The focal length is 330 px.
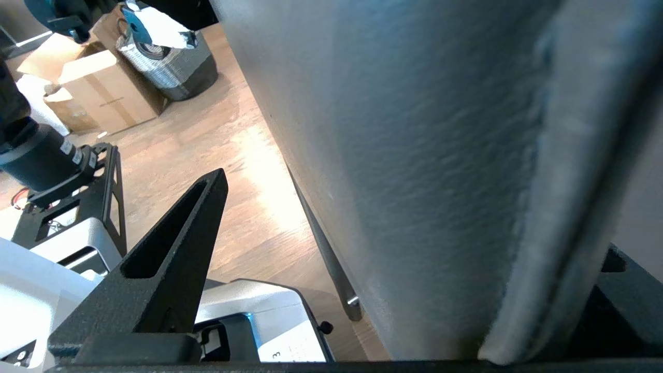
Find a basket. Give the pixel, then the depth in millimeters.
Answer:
(166, 68), 1605 millimeters

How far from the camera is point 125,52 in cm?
151.6

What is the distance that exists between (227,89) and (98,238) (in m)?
1.33

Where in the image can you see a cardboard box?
(103, 94)

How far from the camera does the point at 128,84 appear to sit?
1.57 m

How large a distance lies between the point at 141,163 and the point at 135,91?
354mm

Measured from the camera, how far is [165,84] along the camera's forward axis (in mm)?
1664

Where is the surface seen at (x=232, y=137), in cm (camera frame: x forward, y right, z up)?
(148.7, -44.4, 22.4)

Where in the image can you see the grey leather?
(414, 155)

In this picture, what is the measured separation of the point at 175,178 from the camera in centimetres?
141.3

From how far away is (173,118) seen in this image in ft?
5.76

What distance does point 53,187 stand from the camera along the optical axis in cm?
70.8

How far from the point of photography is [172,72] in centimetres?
163.5

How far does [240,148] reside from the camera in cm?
142.2

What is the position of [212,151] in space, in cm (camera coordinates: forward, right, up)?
(146.9, -53.0, 16.0)
